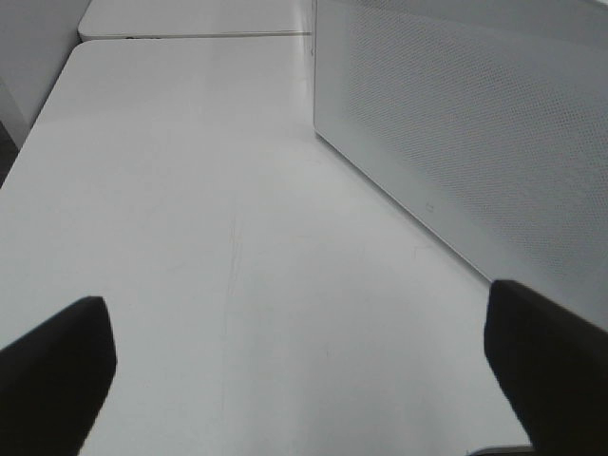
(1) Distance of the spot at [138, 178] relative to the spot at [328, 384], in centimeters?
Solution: 29.3 centimeters
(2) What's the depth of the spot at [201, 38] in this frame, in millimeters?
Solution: 678 millimeters
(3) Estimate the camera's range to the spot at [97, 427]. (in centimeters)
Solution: 33.9 centimeters
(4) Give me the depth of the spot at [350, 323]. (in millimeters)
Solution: 385 millimeters
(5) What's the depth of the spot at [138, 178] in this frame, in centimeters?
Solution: 50.0 centimeters
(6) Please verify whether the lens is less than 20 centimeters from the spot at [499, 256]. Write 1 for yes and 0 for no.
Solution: 0
